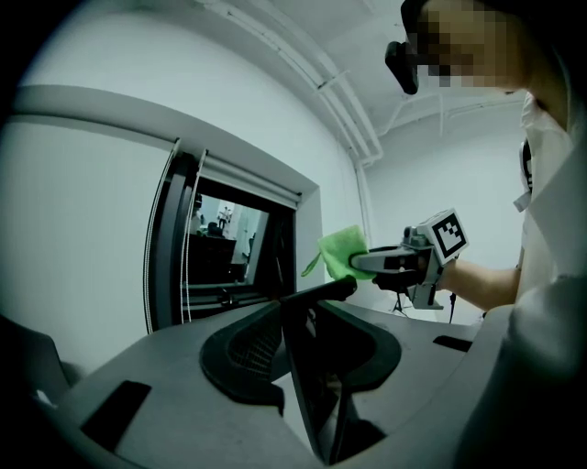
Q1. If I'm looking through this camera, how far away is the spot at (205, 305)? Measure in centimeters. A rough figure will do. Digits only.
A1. 73

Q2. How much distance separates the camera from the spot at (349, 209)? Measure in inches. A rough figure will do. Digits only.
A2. 55

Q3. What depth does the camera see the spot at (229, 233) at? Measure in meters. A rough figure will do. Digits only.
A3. 1.00

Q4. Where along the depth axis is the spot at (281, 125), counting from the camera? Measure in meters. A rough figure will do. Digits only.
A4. 0.77

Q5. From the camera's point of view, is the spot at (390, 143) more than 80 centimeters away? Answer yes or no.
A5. Yes

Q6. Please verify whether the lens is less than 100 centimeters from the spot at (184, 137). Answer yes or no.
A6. Yes

